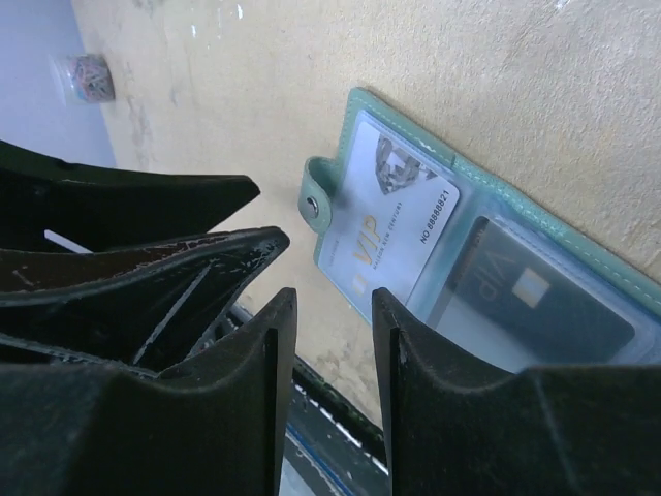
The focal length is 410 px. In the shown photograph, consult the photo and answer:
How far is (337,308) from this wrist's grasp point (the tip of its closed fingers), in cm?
9.5

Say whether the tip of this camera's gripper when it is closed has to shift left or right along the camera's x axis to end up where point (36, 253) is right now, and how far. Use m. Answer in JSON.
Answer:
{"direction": "left", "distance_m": 0.093}

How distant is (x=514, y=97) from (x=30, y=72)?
68.0 centimetres

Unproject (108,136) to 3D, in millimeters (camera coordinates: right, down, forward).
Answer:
(-364, -185, 639)

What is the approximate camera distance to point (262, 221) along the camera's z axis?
11.19 inches

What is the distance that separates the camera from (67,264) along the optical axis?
0.13m

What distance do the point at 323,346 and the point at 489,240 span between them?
0.540 feet

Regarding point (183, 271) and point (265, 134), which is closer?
point (183, 271)

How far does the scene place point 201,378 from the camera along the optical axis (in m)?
0.07

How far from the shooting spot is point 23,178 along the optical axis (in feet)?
0.48

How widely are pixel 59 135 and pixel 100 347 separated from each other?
0.60 metres

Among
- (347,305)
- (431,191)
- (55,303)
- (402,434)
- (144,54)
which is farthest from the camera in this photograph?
(144,54)

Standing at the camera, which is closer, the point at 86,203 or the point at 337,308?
the point at 86,203

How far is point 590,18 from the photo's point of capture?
0.10 meters

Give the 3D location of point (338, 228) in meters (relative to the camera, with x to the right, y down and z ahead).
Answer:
(0.000, -0.012, 0.207)

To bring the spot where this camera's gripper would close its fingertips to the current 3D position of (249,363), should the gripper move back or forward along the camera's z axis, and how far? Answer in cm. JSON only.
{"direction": "back", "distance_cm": 7.0}

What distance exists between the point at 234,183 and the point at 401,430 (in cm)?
14.6

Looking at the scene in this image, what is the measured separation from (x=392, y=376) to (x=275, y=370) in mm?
26

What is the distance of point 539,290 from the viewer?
124mm

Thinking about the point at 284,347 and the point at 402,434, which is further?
the point at 284,347

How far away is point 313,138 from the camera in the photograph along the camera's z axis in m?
0.21

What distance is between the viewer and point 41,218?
0.514 feet

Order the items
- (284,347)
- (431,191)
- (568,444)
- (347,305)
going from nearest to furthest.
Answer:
1. (568,444)
2. (284,347)
3. (431,191)
4. (347,305)

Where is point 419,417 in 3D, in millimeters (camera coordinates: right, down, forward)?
(13, 26, 64)

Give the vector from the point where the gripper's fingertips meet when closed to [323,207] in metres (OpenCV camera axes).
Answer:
(-0.005, -0.036, 0.031)

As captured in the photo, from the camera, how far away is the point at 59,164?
162 millimetres

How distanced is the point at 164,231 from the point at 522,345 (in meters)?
0.16
